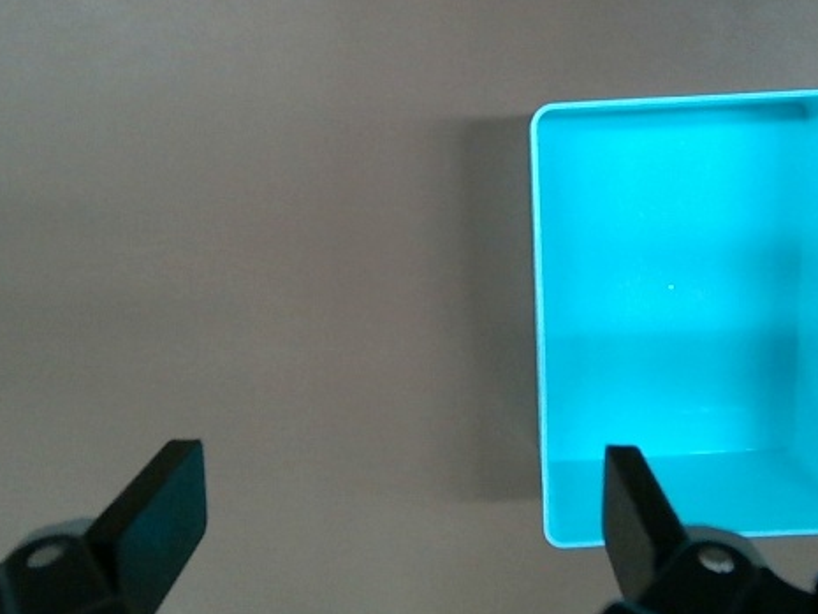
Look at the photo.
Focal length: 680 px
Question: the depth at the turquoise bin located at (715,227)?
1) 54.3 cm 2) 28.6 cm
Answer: 1

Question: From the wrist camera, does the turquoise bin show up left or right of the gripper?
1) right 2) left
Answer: 1

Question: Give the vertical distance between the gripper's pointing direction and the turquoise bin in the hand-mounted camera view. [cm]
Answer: 0.3 cm up

